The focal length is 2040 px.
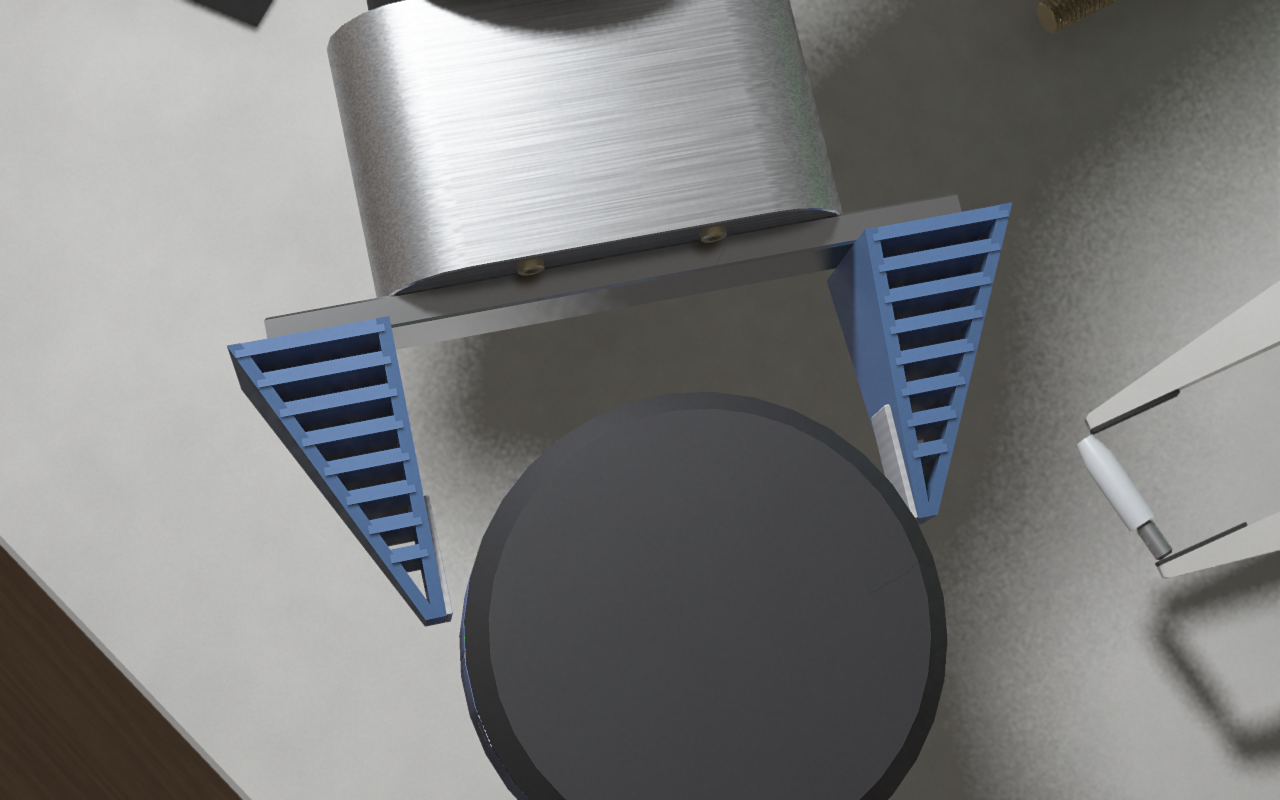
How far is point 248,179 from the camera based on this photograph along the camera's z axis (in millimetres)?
705

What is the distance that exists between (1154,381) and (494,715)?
0.288 meters

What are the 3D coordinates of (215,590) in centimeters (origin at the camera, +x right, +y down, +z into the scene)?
(-13.6, 6.1, 65.6)

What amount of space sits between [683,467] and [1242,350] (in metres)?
0.265

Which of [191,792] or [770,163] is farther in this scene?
[191,792]

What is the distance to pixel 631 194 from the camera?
0.367 meters

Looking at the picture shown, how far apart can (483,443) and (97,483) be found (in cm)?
12.7

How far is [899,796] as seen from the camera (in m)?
0.633

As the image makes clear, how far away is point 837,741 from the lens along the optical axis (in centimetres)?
35.0

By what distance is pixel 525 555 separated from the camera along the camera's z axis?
35.1 centimetres

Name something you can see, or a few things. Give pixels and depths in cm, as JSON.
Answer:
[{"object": "plug", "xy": [1122, 494], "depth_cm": 57.0}]

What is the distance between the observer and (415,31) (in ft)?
1.213

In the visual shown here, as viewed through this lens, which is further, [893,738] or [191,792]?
[191,792]

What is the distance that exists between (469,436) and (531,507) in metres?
0.323

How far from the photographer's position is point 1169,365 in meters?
0.571

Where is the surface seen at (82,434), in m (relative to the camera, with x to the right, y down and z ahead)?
(-0.184, 0.011, 0.674)

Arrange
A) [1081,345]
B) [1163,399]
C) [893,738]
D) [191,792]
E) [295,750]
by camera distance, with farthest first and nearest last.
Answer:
[191,792]
[1081,345]
[295,750]
[1163,399]
[893,738]

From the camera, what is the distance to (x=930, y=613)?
357 mm
